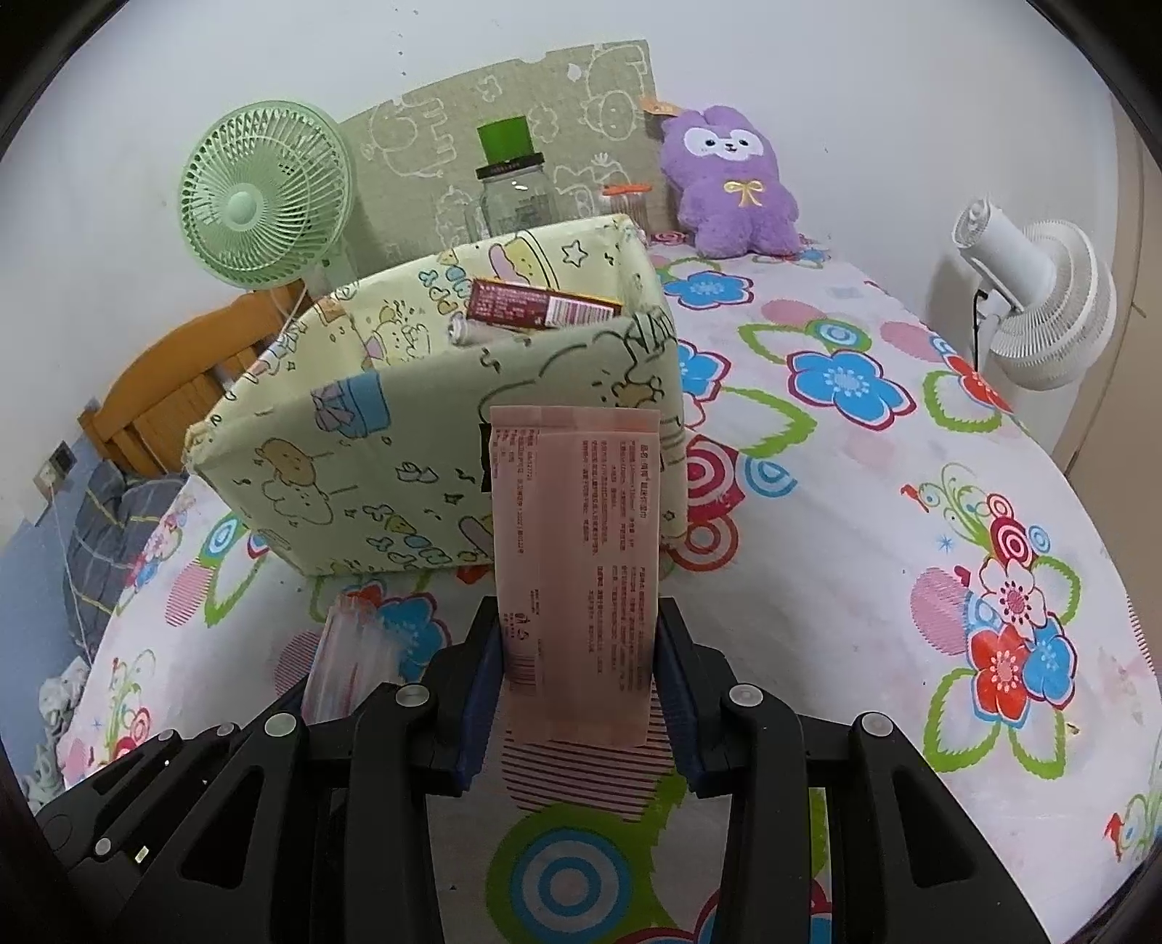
### Stretching a string straight from the camera to each, which of the pink paper packet near [574, 473] or the purple plush toy needs less string?
Options: the purple plush toy | the pink paper packet
the pink paper packet

### If a photographer sorted just the pink paper packet near [574, 473] and the purple plush toy into near and far layers, would the purple plush toy go in the background or the foreground?
Options: the foreground | the background
the background

